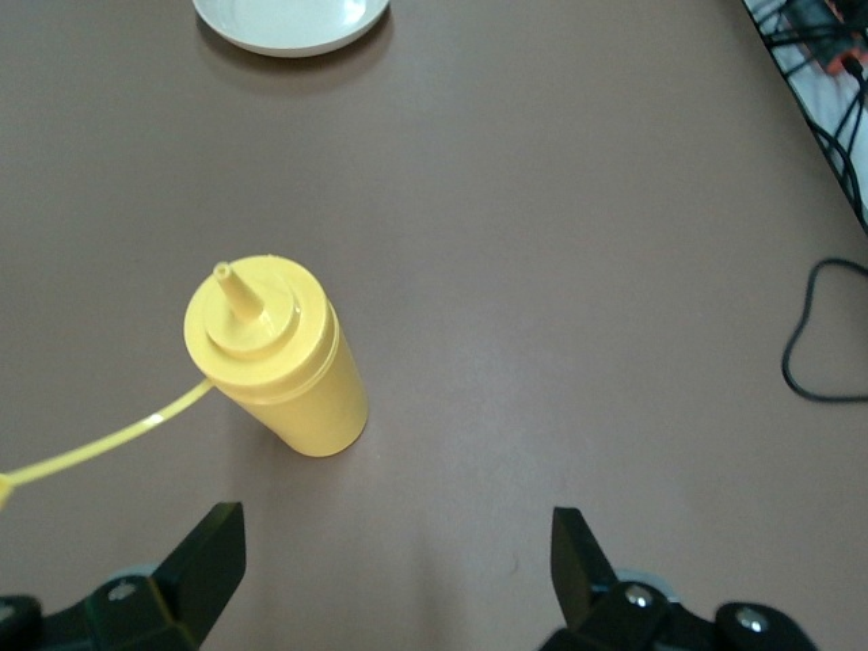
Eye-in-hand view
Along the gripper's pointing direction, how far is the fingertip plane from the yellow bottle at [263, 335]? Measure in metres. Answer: 0.051 m
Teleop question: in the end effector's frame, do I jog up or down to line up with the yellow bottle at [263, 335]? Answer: up
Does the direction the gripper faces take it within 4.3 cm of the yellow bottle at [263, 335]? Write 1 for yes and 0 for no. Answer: 0
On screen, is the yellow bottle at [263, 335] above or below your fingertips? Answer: above
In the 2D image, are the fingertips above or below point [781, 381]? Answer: below
